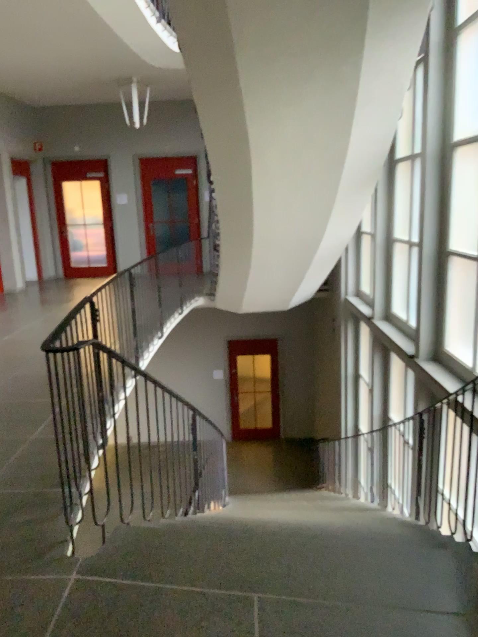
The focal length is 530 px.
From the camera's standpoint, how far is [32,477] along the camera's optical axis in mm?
2893

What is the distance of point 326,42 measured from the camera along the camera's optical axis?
10.5 ft

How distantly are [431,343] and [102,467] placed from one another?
10.3ft

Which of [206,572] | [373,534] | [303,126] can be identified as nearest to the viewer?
[206,572]

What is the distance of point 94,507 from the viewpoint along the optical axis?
2590mm

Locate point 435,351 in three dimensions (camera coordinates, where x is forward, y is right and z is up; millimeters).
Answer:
(4641, 1720, -343)

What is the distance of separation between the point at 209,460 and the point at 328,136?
283 cm

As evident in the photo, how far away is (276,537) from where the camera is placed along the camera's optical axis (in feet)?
7.79

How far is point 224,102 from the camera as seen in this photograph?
3.83 meters

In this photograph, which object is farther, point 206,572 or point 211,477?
point 211,477

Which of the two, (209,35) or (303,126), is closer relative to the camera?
(209,35)

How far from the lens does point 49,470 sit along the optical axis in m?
2.98

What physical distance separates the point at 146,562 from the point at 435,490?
1954 mm

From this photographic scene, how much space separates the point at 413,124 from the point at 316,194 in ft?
3.26

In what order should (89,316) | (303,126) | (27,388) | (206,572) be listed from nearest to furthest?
(206,572)
(89,316)
(303,126)
(27,388)

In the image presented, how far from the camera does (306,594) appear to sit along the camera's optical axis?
197 cm

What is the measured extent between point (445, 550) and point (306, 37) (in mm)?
2826

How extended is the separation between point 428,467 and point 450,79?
118 inches

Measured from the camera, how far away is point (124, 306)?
464 centimetres

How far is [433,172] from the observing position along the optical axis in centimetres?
446

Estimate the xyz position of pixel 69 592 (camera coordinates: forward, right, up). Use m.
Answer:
(2.03, -0.64, -1.07)

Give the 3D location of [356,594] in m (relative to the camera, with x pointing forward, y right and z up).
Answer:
(1.96, 0.43, -1.04)

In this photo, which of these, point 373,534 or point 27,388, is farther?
point 27,388
